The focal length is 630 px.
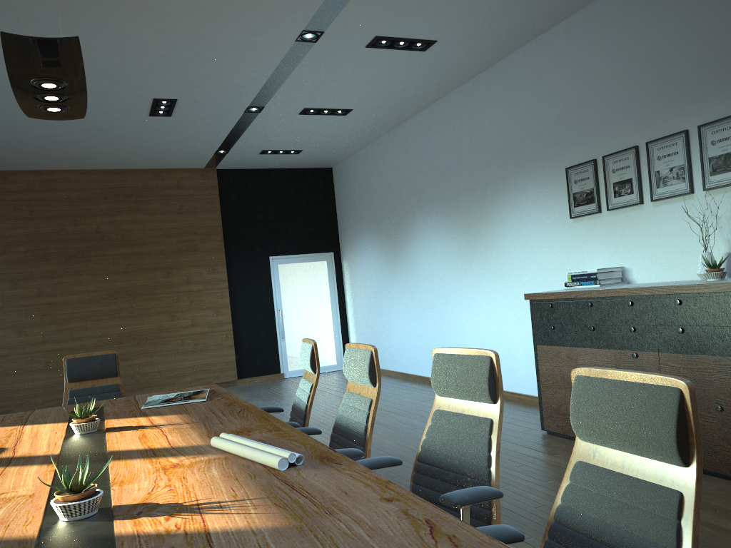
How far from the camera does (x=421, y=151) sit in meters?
8.53

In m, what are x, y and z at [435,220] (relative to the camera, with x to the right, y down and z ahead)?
(0.92, -1.09, 8.37)

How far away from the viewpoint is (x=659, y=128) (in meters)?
5.01

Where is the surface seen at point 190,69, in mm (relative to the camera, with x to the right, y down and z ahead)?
(-1706, -2285, 6183)

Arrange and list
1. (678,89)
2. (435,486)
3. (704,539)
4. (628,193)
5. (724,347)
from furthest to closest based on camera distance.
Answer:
(628,193) → (678,89) → (724,347) → (704,539) → (435,486)

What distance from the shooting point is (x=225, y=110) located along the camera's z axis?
24.9 ft

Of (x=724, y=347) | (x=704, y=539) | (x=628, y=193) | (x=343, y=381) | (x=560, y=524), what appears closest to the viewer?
(x=560, y=524)

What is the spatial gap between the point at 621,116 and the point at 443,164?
9.64 ft

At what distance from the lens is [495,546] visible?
1395 mm

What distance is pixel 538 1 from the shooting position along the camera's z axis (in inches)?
212

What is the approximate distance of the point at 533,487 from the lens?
4146 millimetres

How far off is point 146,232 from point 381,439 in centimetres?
617

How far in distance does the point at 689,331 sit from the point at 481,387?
2351mm

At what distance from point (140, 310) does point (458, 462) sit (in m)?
8.68

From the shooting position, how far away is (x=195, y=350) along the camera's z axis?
34.4ft

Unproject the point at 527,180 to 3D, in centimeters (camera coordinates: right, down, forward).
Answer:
(168, -127, 655)

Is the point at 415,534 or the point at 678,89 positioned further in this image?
the point at 678,89

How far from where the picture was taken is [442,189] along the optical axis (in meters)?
8.13

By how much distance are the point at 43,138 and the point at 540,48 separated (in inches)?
240

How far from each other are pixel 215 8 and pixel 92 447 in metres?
3.62

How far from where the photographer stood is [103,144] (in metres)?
8.56

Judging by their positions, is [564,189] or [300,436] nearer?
[300,436]

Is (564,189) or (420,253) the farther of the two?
(420,253)
